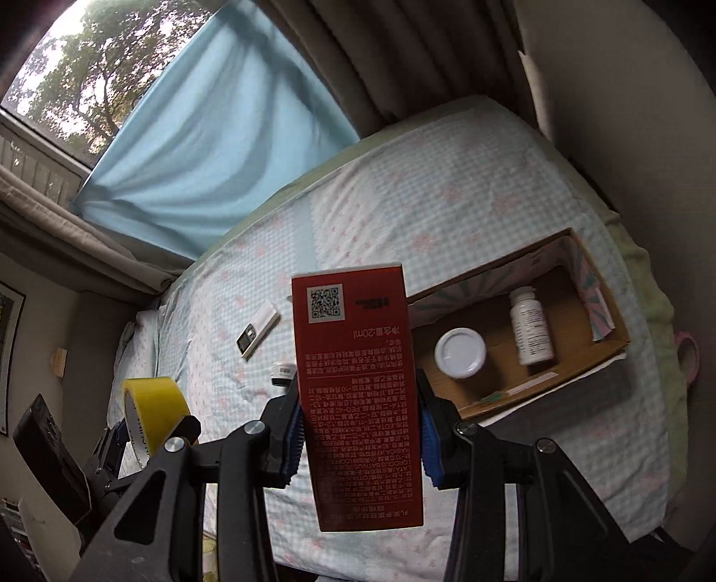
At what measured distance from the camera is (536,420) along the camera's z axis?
30.1 cm

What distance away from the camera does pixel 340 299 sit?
0.314 ft

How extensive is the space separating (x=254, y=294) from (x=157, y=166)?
2.489 feet

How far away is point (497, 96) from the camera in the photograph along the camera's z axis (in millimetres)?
552

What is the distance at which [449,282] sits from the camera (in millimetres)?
345

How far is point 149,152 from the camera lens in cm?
71.0

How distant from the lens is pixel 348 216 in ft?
2.012

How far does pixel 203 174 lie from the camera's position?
89.1 centimetres

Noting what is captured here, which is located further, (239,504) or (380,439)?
(380,439)

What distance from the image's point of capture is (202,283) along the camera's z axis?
891mm

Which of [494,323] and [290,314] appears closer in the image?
[494,323]

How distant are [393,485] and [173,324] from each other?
116.0cm

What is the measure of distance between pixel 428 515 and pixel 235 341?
0.613 metres

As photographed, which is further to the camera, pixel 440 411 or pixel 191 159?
pixel 191 159

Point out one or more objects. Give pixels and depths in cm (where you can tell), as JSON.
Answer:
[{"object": "white pill bottle", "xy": [530, 329], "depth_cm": 31.0}, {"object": "white-lidded jar", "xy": [460, 354], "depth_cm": 34.7}, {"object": "small jar", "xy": [283, 373], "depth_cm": 51.6}, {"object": "open cardboard box", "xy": [595, 358]}, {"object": "tall red carton", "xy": [358, 403], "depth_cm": 9.0}]

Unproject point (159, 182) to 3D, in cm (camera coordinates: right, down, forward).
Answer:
(-83.9, -52.0, 84.6)

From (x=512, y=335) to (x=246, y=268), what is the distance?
2.316ft

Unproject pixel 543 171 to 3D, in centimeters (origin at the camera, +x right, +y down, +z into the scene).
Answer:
(35.9, -26.1, 39.5)
